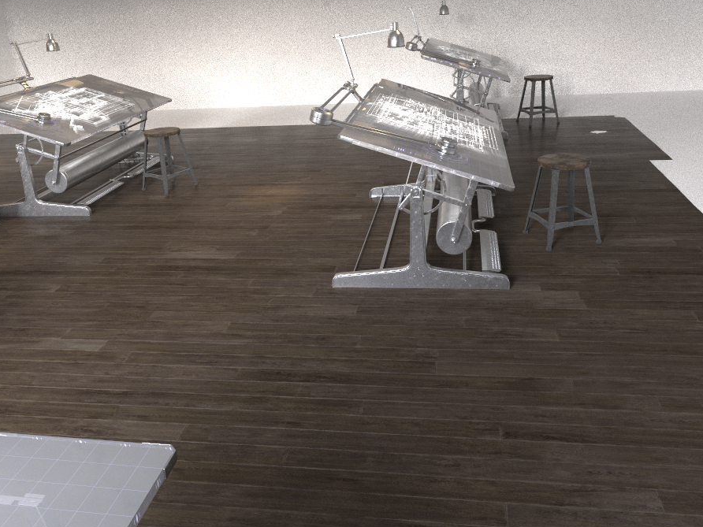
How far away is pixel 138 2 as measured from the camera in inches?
386

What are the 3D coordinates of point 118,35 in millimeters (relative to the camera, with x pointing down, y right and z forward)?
(-3358, -3438, 10033)

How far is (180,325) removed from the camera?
11.9 ft

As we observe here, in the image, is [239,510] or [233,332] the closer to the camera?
[239,510]

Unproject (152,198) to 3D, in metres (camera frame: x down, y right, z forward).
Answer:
(-0.56, -1.70, 5.90)

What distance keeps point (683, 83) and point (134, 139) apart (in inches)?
278

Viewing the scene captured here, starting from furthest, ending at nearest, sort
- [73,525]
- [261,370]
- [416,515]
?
[261,370] > [416,515] > [73,525]

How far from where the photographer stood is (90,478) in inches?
53.0

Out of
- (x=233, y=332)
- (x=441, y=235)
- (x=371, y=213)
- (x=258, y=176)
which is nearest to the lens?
(x=233, y=332)

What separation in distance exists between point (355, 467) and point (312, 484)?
17cm

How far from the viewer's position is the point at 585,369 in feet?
9.99

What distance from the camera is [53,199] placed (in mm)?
6032

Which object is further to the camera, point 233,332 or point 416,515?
point 233,332

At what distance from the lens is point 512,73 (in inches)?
371

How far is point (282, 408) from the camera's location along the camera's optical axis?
9.49 feet

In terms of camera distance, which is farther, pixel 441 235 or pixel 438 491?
pixel 441 235

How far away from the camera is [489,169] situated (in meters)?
3.63

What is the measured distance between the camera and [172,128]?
6.04 meters

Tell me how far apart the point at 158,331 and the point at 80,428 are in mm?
827

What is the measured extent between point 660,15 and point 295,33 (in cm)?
484

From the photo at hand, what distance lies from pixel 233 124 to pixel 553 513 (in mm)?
7401

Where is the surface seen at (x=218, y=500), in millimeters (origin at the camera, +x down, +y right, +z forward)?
(799, -450, 2409)

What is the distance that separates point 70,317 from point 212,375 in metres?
1.13
